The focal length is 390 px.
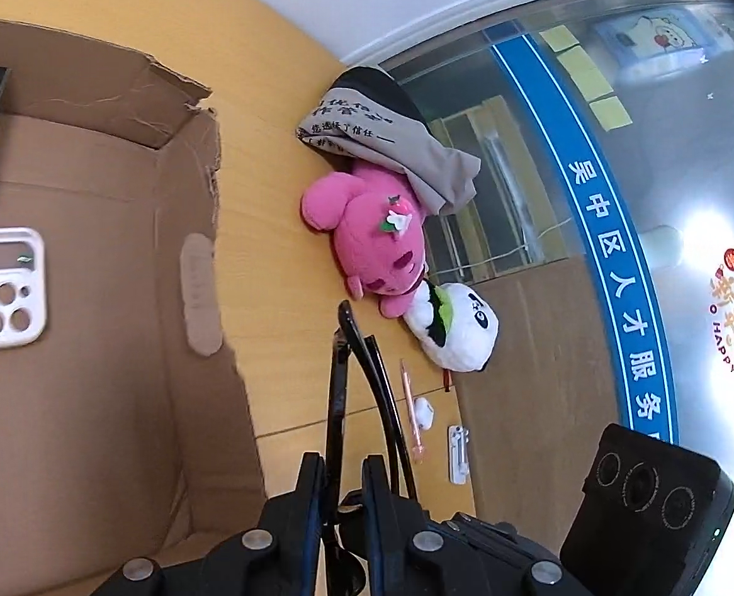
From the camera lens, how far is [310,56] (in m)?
0.652

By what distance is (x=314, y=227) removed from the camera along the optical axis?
1.548 ft

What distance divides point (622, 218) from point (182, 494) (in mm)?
777

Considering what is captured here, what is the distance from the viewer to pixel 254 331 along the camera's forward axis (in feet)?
1.120

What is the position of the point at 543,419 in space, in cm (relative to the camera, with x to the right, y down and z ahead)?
(34.3, 22.0, 66.0)

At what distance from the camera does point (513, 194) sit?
73.2 centimetres

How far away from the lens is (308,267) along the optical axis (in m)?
0.442

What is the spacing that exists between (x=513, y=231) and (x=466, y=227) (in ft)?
0.333

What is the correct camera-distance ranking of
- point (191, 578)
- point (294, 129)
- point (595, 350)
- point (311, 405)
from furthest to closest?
point (595, 350), point (294, 129), point (311, 405), point (191, 578)

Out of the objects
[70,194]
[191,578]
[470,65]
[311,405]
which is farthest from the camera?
[470,65]

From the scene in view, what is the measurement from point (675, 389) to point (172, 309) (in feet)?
2.513

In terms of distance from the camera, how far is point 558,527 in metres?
0.609

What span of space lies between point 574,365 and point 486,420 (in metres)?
0.209

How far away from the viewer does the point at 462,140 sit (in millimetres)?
797

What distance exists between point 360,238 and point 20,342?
14.59 inches

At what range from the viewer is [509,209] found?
28.99 inches

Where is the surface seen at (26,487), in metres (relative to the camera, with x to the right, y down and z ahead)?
(-0.189, 0.096, 0.131)

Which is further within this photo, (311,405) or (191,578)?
(311,405)

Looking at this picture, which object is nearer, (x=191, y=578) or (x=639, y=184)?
(x=191, y=578)

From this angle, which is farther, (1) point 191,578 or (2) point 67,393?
(2) point 67,393

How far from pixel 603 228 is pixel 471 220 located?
275 millimetres

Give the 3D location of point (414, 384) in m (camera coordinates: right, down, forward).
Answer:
(0.075, 0.134, 0.588)

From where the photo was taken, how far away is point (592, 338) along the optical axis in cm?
62.7
